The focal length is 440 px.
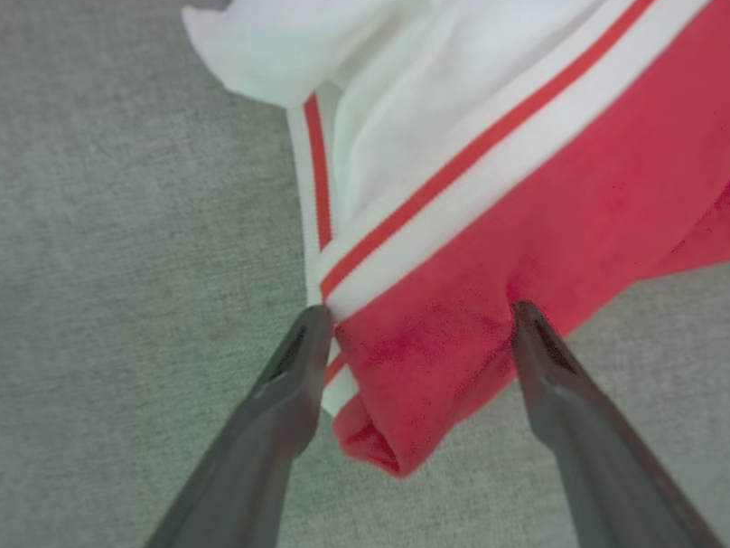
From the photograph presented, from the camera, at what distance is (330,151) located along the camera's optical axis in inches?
4.37

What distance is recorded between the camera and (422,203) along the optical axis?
10.8 cm

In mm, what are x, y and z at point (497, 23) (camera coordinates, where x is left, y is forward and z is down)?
(-32, 102, -62)

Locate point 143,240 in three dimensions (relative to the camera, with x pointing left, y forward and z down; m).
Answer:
(0.059, 0.124, -0.009)

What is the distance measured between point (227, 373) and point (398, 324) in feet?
0.17

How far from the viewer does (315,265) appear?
0.12m

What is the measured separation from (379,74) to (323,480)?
11.3 cm

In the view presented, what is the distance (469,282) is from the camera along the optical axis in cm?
11.0

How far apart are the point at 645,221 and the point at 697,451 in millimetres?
79

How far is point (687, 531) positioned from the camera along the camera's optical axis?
0.05 meters

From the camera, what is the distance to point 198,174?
12.1 centimetres

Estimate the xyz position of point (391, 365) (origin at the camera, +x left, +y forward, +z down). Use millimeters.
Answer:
(-7, 110, 22)

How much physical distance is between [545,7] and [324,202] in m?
0.07

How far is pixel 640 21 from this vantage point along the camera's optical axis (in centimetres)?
10.3

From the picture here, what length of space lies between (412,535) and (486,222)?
0.326ft

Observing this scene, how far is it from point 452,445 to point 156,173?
0.11 metres

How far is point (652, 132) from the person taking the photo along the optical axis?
10.7 centimetres

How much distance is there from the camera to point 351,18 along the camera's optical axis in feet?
0.32
